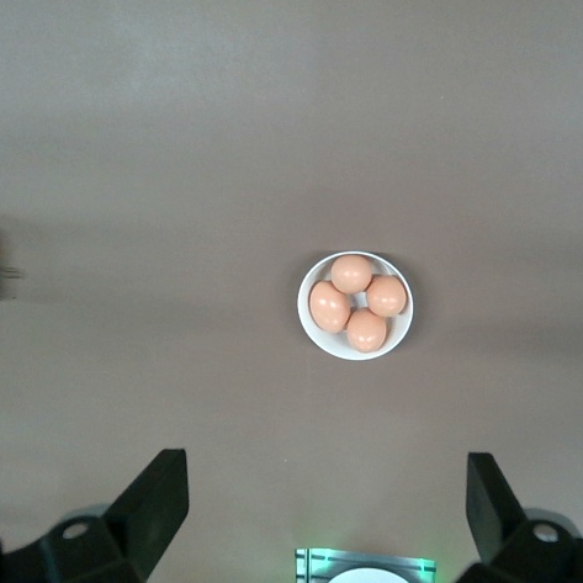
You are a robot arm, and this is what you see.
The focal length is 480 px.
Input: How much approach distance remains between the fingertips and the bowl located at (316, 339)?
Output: 34.4cm
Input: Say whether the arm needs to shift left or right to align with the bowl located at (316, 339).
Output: Left
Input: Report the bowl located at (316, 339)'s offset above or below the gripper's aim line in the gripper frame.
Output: 3.4cm down
